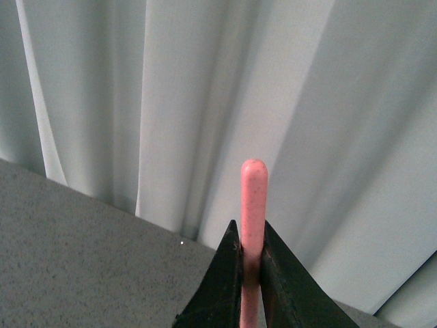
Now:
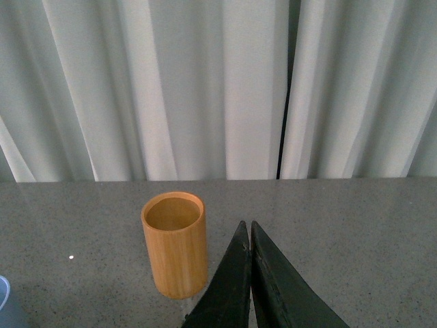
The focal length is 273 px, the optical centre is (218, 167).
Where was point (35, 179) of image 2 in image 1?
[66, 183]
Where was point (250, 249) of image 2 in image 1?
on the gripper
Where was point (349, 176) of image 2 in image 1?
out of view
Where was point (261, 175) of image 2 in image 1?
[360, 307]
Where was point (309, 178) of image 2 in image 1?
out of view
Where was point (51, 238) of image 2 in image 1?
[43, 311]
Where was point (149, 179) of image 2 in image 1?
[203, 240]
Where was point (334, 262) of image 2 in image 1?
out of view
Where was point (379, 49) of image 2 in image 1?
out of view
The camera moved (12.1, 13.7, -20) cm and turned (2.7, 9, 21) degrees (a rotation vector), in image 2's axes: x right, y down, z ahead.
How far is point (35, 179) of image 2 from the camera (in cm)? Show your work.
Same point in image 1: (66, 183)
Lens distortion: small
Corrected for the turn = (66, 183) rotated by (-2.7, -9, -21) degrees = (24, 266)
Shift in y = 266 - 179 = 87 px
Pixels from centre = 266 - 167 = 99 px
Depth = (focal length * move down - pixels from centre * move ahead) / shift = (273 * 13.7 - 99 * (-20)) / 87 = (3740.1 - (-1980)) / 87 = 5720.1 / 87 = 65.7 cm
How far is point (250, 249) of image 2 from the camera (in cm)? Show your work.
Same point in image 1: it moves with the camera, so can't triangulate
Depth: about 8.3 cm
